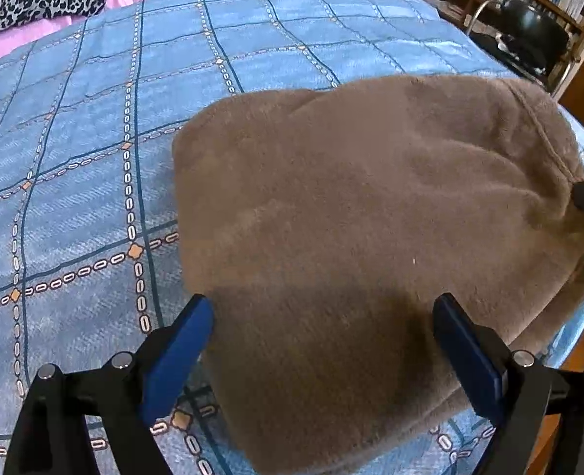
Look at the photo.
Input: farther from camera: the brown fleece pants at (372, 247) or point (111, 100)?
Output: That's point (111, 100).
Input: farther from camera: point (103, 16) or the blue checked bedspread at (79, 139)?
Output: That's point (103, 16).
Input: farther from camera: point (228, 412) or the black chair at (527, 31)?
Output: That's the black chair at (527, 31).
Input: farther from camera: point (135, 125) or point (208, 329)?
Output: That's point (135, 125).
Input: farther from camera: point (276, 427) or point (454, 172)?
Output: That's point (454, 172).
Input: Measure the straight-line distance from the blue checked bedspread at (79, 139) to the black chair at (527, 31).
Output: I'd say 75.3 inches.
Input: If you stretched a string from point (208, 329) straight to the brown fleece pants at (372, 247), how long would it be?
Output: Somewhere around 3.1 inches.
